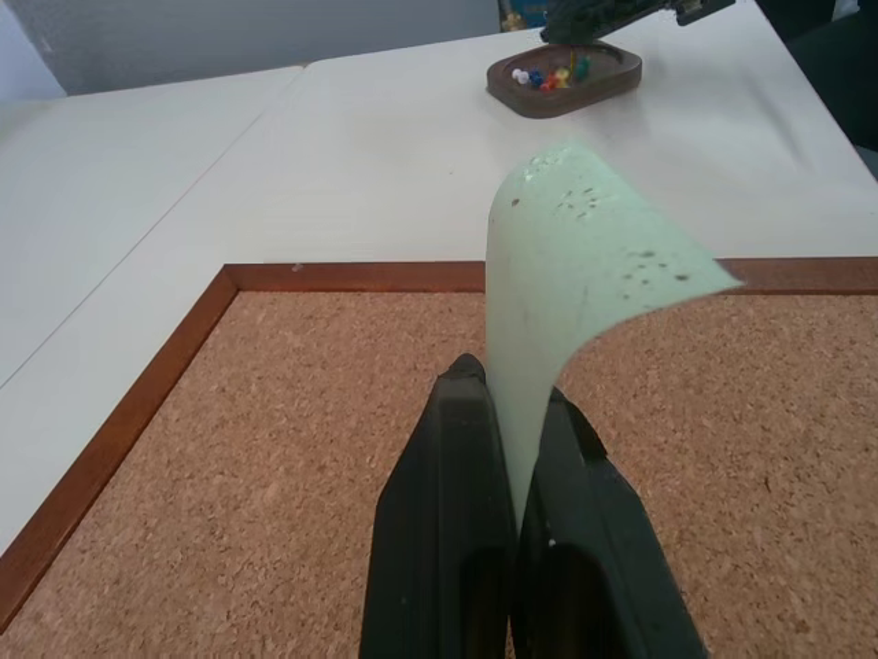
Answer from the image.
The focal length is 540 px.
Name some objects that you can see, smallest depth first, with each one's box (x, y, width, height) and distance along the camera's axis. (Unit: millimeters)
cork board: [0, 292, 878, 364]; 163 mm
brown wooden tray: [487, 43, 155, 75]; 338 mm
colorful push pin: [573, 56, 18, 25]; 348 mm
colorful push pin: [554, 67, 17, 21]; 353 mm

